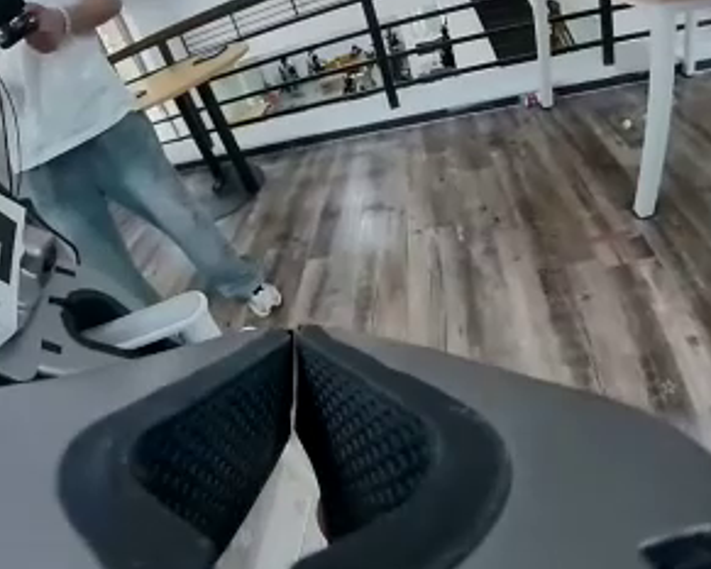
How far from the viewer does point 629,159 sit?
1.341 meters

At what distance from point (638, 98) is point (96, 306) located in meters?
2.316

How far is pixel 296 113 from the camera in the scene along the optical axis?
7.488 ft

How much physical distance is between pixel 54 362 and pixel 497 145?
184.0 cm

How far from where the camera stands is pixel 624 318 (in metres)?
0.992

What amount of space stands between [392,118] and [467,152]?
1.800 ft

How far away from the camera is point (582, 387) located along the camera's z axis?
3.046 feet

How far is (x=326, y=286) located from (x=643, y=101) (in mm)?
1826

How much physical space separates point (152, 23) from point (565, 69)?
8.235 metres

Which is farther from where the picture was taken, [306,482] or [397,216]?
[397,216]

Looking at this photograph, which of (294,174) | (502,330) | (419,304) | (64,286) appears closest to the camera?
(64,286)

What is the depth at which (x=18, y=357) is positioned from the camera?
15.7 cm

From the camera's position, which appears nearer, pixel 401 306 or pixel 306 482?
pixel 306 482

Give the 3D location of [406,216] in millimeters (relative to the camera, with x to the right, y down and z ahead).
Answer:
(215, -272, 1521)

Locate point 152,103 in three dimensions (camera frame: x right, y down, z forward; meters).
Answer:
(-0.834, -0.693, 1.232)

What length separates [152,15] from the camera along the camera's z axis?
571.6cm

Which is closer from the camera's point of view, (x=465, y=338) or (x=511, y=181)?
(x=465, y=338)

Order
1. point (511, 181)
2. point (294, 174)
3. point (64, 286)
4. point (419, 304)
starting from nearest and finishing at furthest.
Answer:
point (64, 286) → point (419, 304) → point (511, 181) → point (294, 174)

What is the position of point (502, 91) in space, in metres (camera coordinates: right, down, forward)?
(0.865, -1.015, 1.832)

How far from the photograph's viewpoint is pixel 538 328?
42.03 inches

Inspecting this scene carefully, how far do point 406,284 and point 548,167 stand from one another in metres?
0.819

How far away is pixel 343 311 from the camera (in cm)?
129.6

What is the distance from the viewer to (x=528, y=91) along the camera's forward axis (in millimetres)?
1759
